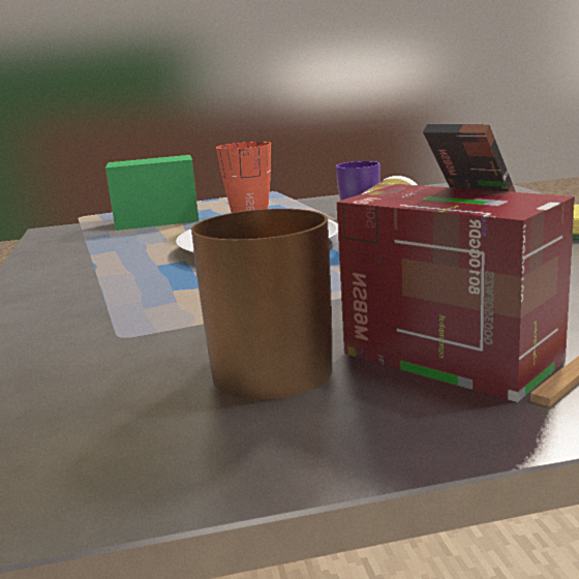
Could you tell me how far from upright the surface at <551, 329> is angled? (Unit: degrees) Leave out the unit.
0
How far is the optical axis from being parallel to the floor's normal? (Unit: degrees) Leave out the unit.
72
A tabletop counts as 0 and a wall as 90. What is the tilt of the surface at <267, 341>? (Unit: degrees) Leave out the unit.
88
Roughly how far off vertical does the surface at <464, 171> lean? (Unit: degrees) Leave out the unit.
39
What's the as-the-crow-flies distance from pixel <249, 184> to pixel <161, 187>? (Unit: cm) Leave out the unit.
13.9
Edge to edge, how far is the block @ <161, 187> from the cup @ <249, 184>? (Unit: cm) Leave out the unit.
4.6
